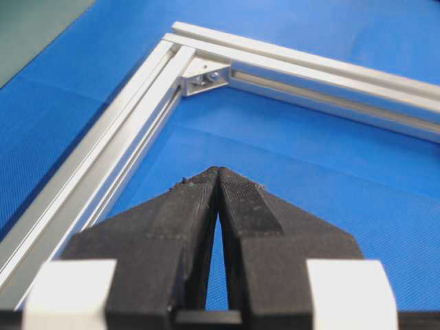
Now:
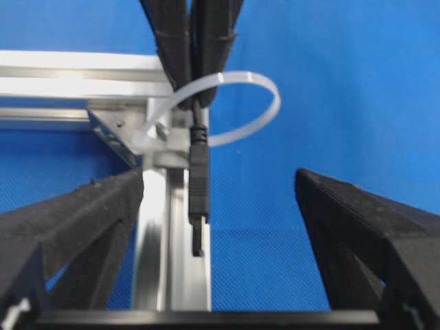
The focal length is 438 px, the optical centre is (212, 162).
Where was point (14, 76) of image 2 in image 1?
[415, 96]
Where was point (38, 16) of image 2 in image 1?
[397, 63]
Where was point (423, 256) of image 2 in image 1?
on the gripper
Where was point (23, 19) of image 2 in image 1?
[387, 63]
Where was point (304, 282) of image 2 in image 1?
out of view
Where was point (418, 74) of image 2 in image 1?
out of view
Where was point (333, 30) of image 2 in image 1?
out of view
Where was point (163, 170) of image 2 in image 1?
out of view
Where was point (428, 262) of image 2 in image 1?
on the gripper
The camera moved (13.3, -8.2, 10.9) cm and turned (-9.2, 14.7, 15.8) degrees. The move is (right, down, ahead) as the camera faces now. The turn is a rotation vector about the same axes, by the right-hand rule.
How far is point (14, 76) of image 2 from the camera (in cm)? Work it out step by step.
In image 1: (415, 96)
Lens distortion: small
With the camera's turn undone = (415, 96) rotated by (9.2, -14.7, -15.8) degrees = (264, -7)
Parallax in x = 264 - 14 = 250 px
Pixels from centre = 264 - 212 = 52 px
Depth = (focal length * move right - pixels from centre * move ahead) / parallax = (438 * 13.3 - 52 * 10.9) / 250 = (5825.4 - 566.8) / 250 = 5258.6 / 250 = 21.0 cm
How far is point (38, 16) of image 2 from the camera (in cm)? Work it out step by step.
In image 1: (397, 63)
Lens distortion: small
With the camera's turn undone = (397, 63) rotated by (9.2, -14.7, -15.8) degrees = (240, -37)
Parallax in x = 240 - 38 = 202 px
Pixels from centre = 240 - 212 = 28 px
Depth = (focal length * move right - pixels from centre * move ahead) / parallax = (438 * 13.3 - 28 * 10.9) / 202 = (5825.4 - 305.2) / 202 = 5520.2 / 202 = 27.3 cm
